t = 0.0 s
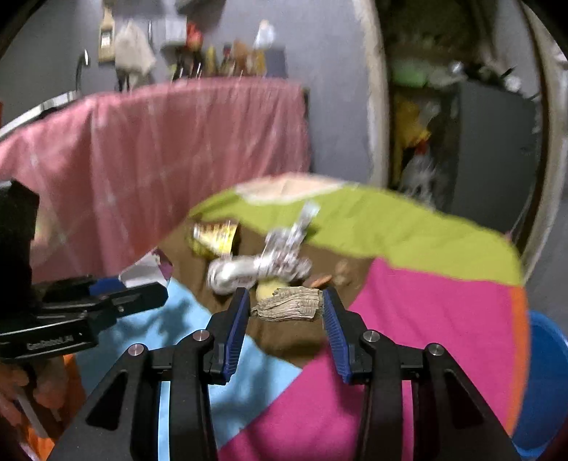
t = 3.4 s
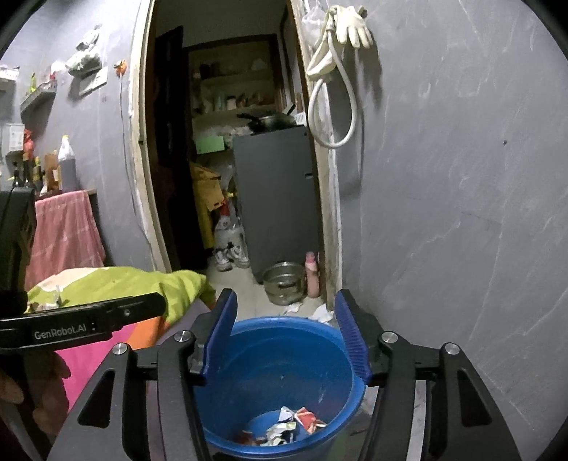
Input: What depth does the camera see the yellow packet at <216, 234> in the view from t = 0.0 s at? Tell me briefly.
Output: 259 millimetres from the camera.
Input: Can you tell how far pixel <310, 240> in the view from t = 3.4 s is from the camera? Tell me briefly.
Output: Looks like 1255 millimetres.
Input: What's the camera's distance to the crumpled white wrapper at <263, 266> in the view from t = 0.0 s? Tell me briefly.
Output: Somewhere near 198 millimetres.
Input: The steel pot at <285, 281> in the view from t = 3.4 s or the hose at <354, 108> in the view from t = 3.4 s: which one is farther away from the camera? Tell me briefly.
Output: The steel pot sits farther back.
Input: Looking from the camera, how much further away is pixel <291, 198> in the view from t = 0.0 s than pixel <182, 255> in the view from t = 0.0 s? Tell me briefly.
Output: Estimated 116 millimetres.
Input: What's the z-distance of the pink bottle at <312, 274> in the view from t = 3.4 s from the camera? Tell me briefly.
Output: Approximately 1086 millimetres.
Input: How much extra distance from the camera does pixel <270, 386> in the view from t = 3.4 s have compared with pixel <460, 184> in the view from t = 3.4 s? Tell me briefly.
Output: I'd say 58 millimetres.
